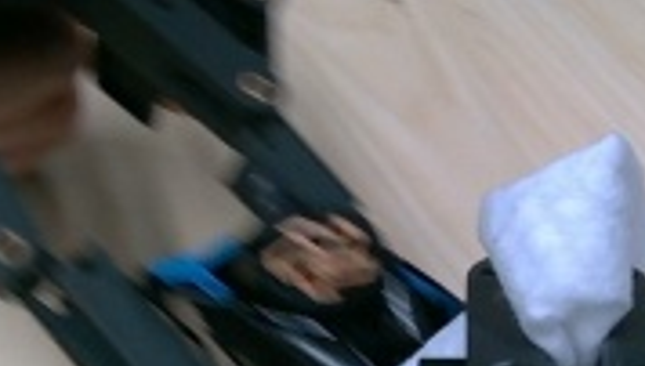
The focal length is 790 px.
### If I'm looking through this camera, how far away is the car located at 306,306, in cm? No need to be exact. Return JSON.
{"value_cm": 13}

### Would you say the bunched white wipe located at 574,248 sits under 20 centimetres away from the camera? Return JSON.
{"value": true}

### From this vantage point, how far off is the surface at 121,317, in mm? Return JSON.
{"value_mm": 136}

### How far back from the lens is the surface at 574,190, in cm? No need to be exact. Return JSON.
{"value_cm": 9}

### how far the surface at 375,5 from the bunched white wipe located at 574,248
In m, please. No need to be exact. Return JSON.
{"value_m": 0.23}

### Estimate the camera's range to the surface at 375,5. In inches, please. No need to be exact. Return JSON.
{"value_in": 12}

